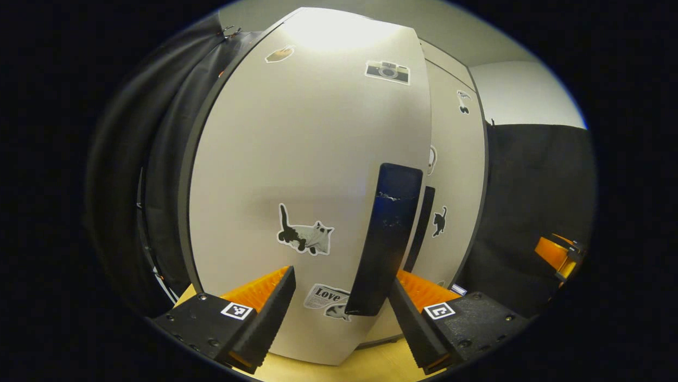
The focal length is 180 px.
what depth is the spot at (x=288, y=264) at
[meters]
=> 0.141 m.
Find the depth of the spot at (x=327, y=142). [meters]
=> 0.135 m.
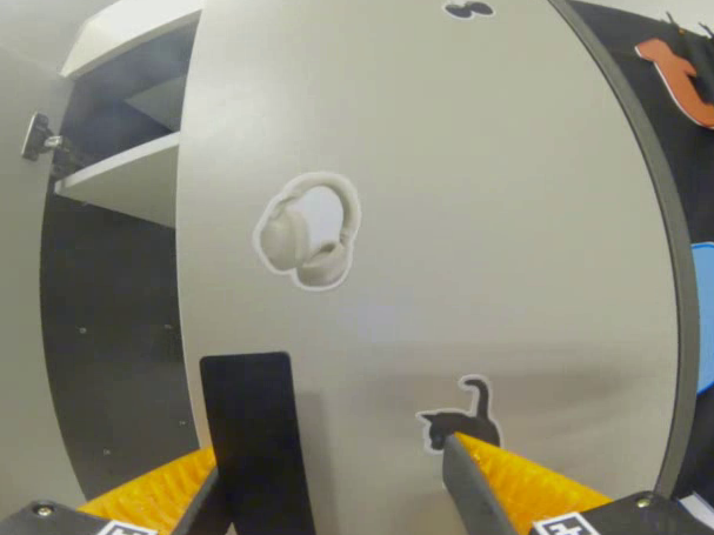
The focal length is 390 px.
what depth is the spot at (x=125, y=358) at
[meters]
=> 0.413 m.
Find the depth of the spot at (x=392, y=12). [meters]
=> 0.194 m.
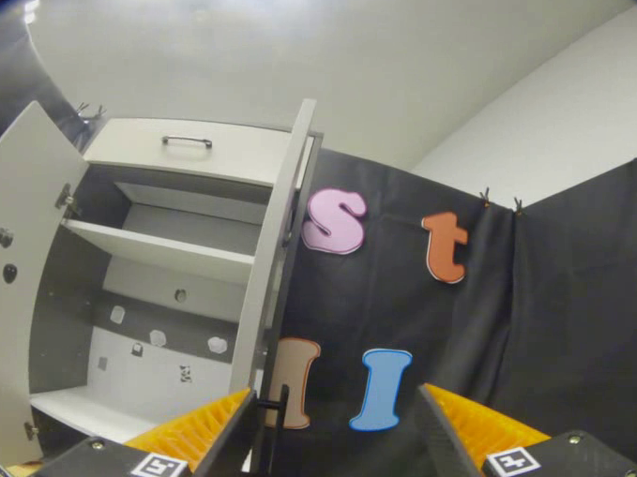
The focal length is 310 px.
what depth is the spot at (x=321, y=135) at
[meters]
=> 0.643 m.
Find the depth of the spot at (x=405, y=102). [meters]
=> 1.901 m.
